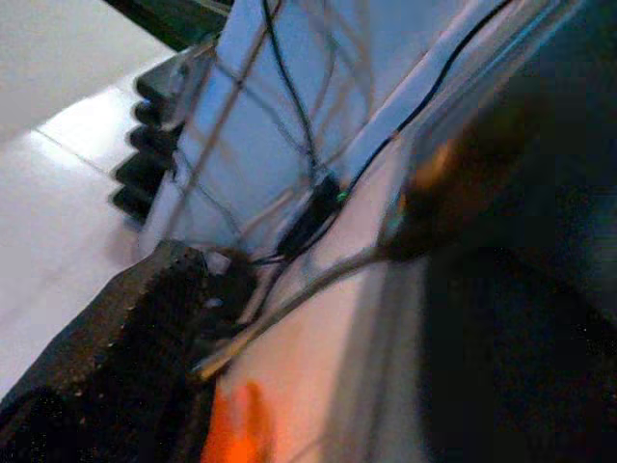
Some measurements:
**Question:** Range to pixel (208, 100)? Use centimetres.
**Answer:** 50 centimetres.

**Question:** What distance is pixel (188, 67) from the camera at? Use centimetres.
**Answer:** 45 centimetres.

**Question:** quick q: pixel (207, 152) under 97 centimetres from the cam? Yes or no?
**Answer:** Yes.

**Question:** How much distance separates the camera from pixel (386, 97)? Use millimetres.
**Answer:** 443 millimetres.

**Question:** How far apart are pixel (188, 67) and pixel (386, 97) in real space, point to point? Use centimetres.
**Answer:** 23 centimetres.

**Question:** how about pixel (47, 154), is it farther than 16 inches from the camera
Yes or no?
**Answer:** Yes.

